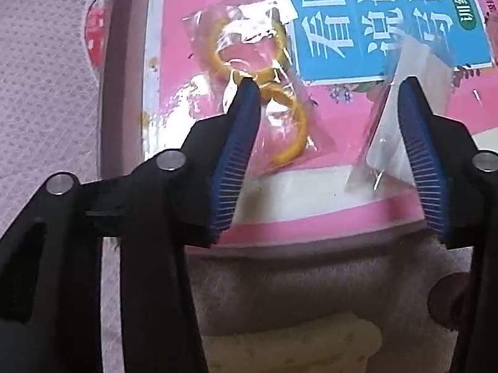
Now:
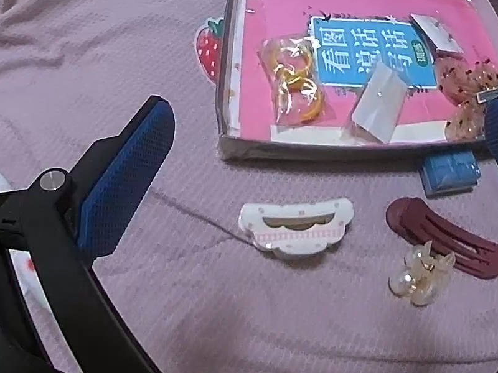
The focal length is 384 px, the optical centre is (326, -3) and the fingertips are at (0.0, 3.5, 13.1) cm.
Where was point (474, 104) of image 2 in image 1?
out of view
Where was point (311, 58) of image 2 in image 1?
[282, 39]
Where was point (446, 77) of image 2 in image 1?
out of view
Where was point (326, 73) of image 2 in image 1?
[312, 59]
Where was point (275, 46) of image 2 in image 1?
[215, 24]
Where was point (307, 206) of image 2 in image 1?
[297, 346]
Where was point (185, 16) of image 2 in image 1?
out of view
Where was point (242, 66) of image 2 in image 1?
[162, 61]
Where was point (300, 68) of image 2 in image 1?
[262, 67]
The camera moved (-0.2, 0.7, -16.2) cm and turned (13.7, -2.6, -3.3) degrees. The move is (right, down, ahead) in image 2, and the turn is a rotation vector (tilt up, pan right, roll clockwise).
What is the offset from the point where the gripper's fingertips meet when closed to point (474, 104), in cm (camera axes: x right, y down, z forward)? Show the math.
Match in image 1: out of view, so can't triangulate
Depth by eye ≈ 32.1 cm
Right of the camera ≈ 13.5 cm
Down from the camera ≈ 9.8 cm
From the fingertips = (right, down, depth) − fingertips = (13.5, 9.8, 32.1) − (0.0, 3.5, 13.1) = (13.5, 6.3, 19.0) cm
Would closing now pinch that exact spot? no
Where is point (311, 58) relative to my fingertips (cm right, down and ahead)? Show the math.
Match in image 1: (282, 39)
Lens distortion: small
With the camera's turn undone = (282, 39) rotated by (-13.7, 2.6, 3.3) degrees = (292, 134)
Parallax in y = 134 − 58 = 76 px
Pixels from centre = 134 − (-3) = 137 px
Depth = (focal length × move down − pixels from centre × move ahead) ÷ parallax = (384 × 0.7 − 137 × (-16.2)) ÷ 76 = (268.8 − (-2219.4)) ÷ 76 = 2488.2 ÷ 76 = 32.7 cm
Right of the camera = (x − centre x) × depth ÷ focal length = (311 − 326) × 32.7 ÷ 384 = -1.3 cm
Down from the camera = (y − centre y) × depth ÷ focal length = (58 − (-3)) × 32.7 ÷ 384 = 5.2 cm
From the fingertips = (right, down, depth) − fingertips = (-1.3, 5.2, 32.7) − (0.0, 3.5, 13.1) = (-1.3, 1.7, 19.6) cm
Would closing now pinch that exact spot? no
